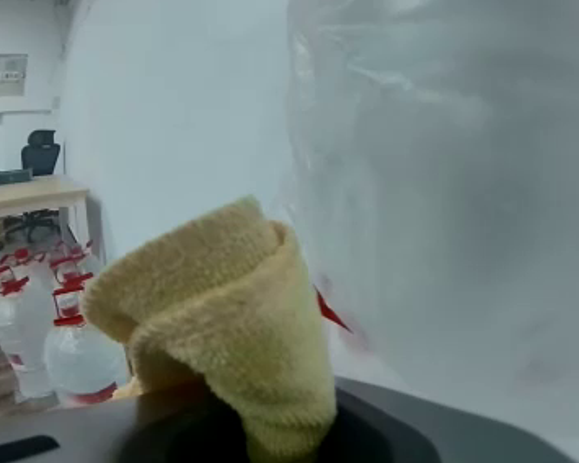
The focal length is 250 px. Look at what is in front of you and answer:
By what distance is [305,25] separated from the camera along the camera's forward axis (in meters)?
0.302

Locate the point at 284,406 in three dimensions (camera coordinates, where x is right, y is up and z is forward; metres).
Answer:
(-0.001, -0.052, 0.063)

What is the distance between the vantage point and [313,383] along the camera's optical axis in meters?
0.068

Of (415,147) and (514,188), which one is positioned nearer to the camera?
(514,188)

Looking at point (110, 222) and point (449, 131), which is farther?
point (110, 222)

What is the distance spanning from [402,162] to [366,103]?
0.271 ft

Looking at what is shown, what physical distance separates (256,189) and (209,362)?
355 mm

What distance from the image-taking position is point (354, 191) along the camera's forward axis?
29.2 cm

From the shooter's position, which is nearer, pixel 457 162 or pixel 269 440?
pixel 269 440

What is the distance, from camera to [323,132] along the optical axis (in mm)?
309

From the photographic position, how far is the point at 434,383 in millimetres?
251

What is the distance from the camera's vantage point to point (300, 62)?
0.317 meters

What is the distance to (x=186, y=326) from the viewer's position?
0.059 meters

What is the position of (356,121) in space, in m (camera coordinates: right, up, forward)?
(0.079, 0.132, 0.282)

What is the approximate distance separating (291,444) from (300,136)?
1.102 feet

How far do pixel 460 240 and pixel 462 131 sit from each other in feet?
0.356

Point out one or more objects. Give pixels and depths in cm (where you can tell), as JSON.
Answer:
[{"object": "cloth", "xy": [235, 333], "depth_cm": 6.0}, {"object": "wrapped bottle", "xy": [543, 154]}]

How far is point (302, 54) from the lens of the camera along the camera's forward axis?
0.313m
